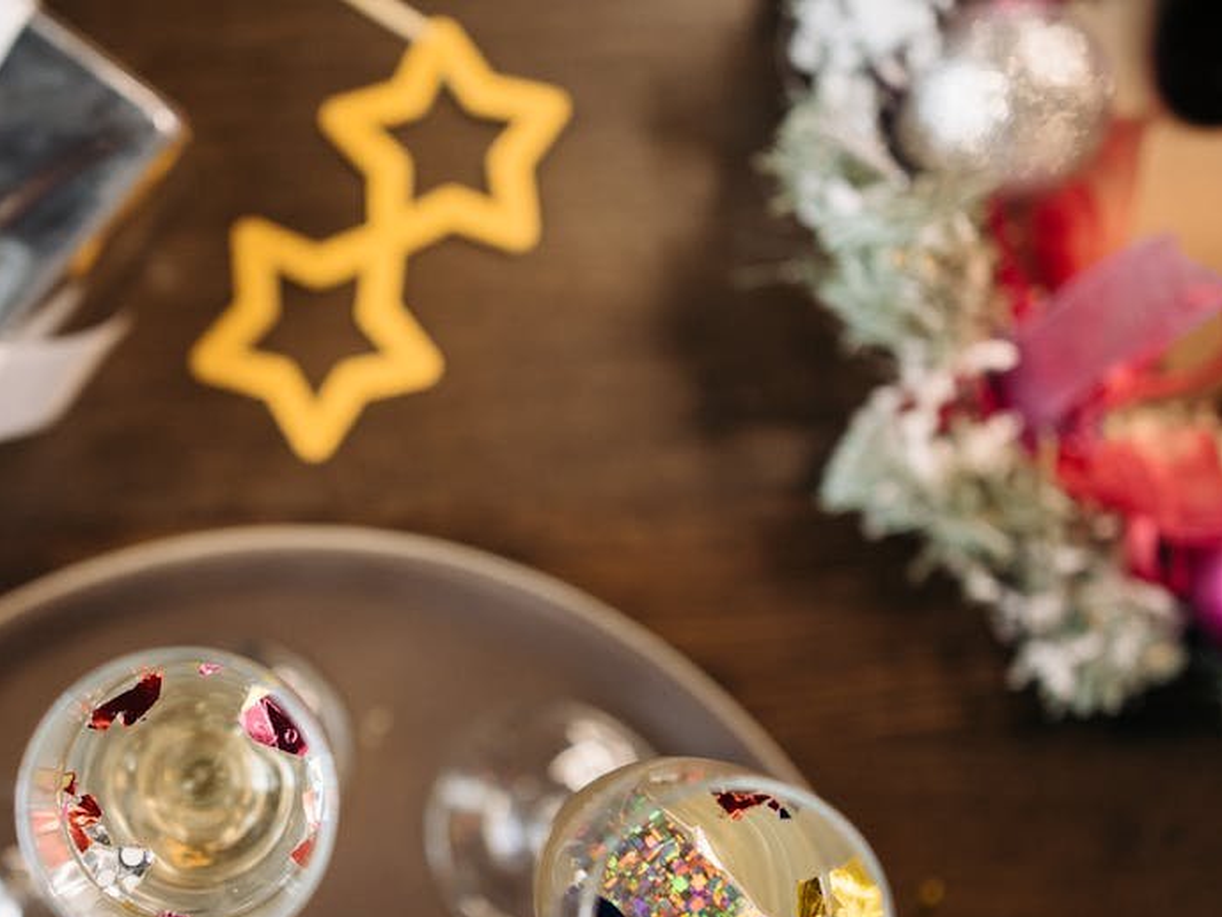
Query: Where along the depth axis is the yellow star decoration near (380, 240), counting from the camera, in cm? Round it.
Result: 47 centimetres
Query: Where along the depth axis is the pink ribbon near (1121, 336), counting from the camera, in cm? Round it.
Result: 43 centimetres
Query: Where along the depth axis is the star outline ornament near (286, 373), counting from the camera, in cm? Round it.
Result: 46 centimetres
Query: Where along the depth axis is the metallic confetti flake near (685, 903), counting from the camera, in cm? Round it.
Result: 38 centimetres
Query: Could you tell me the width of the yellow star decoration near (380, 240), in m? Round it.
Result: 0.06 metres
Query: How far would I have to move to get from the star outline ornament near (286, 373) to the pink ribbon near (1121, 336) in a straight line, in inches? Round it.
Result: 7 inches
